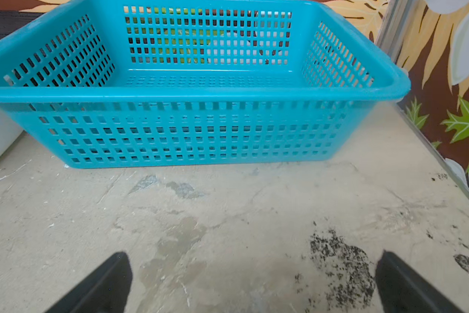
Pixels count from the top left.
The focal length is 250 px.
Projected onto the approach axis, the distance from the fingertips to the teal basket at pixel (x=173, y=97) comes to 10.5 cm.
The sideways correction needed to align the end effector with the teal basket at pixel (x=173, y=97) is 5.7 cm left.
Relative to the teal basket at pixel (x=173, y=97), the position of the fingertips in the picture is lower.
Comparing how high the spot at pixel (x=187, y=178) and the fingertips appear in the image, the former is higher.
